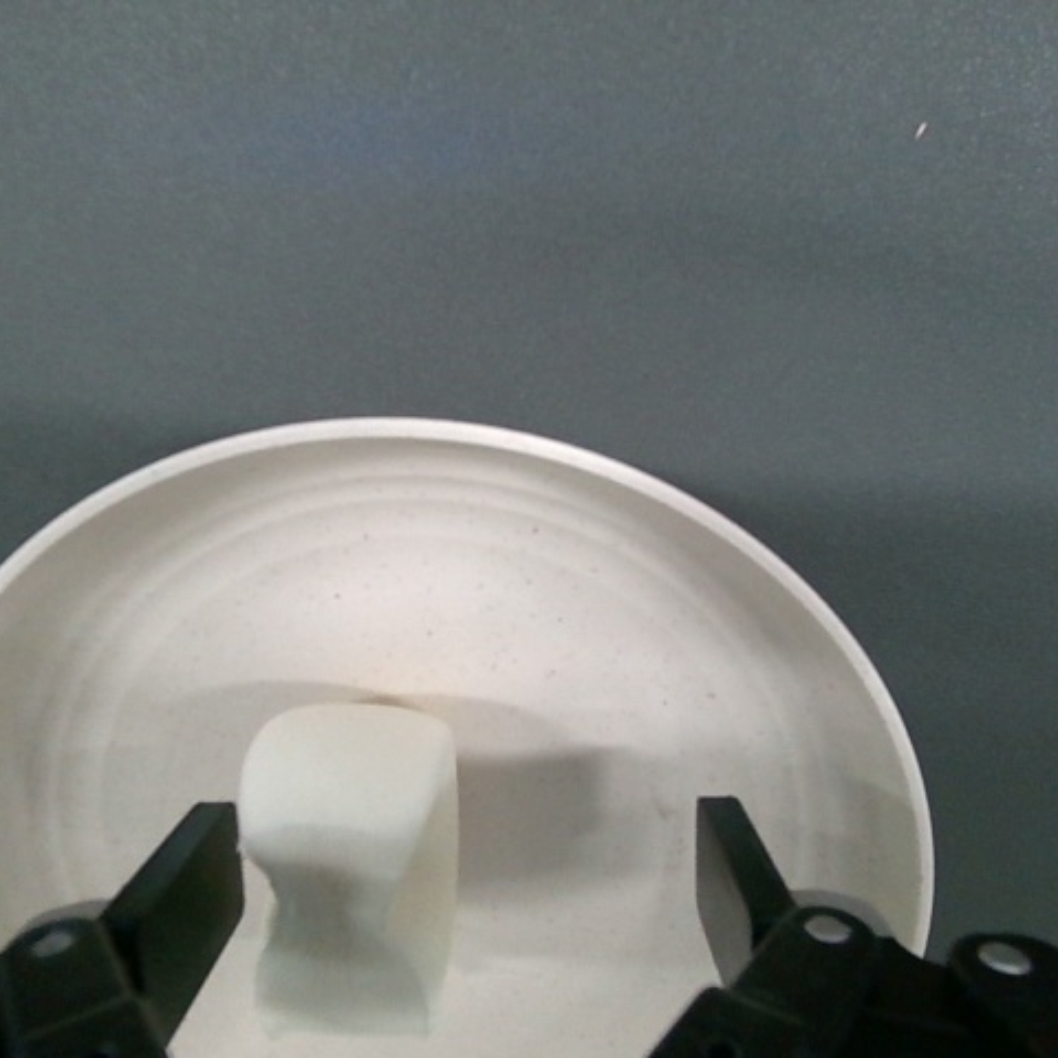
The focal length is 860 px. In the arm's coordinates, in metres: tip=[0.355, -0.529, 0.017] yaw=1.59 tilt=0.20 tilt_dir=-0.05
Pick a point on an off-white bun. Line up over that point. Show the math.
Off-white bun: pixel (355, 849)
Going straight down, the gripper lands at: (478, 795)
Error right in the picture: about -0.018 m
Error up in the picture: about 0.016 m (as if seen from straight overhead; perspective puts the point's pixel below the landing spot)
Picture right, in the arm's axes = (cos(yaw), sin(yaw)) = (cos(1.59), sin(1.59)) = (-0.019, 1.000)
Picture up, in the arm's axes = (-sin(yaw), cos(yaw)) = (-1.000, -0.019)
Move = error right * picture right + error up * picture up = -0.018 * (-0.019, 1.000) + 0.016 * (-1.000, -0.019) = (-0.016, -0.018) m
Target = tip + move = (0.355, -0.529) + (-0.016, -0.018) = (0.339, -0.547) m
Length of the move = sqrt((-0.016)^2 + (-0.018)^2) = 0.024 m
Already lined up (within 0.02 m)? 0.024 >= 0.02, so no
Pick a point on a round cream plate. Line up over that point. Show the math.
Round cream plate: pixel (474, 552)
Going straight down, the gripper lands at: (478, 795)
Error right in the picture: about 0.001 m
Error up in the picture: about 0.057 m
Picture right, in the arm's axes = (cos(yaw), sin(yaw)) = (cos(1.59), sin(1.59)) = (-0.019, 1.000)
Picture up, in the arm's axes = (-sin(yaw), cos(yaw)) = (-1.000, -0.019)
Move = error right * picture right + error up * picture up = 0.001 * (-0.019, 1.000) + 0.057 * (-1.000, -0.019) = (-0.057, 0.000) m
Target = tip + move = (0.355, -0.529) + (-0.057, 0.000) = (0.298, -0.529) m
Length of the move = sqrt((-0.057)^2 + 0.000^2) = 0.057 m
Already lined up (within 0.02 m)? 0.057 >= 0.02, so no
